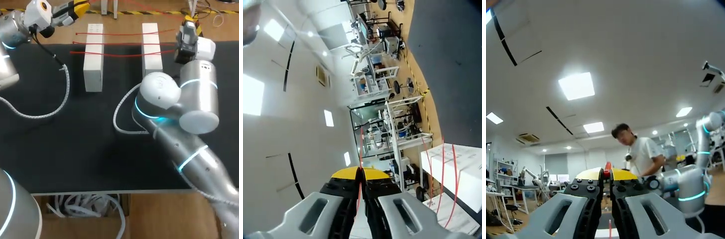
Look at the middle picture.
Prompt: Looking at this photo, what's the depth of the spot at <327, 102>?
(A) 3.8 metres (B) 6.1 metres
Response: A

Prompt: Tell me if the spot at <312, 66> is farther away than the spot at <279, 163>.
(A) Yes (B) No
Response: A

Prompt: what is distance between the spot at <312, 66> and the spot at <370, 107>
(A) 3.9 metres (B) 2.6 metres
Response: A

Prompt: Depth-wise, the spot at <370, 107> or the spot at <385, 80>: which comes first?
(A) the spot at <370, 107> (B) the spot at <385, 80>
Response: B

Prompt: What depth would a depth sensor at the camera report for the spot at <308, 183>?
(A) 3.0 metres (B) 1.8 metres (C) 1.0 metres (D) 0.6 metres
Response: B

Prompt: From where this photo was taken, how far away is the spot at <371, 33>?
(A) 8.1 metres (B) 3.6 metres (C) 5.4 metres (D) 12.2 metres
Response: B

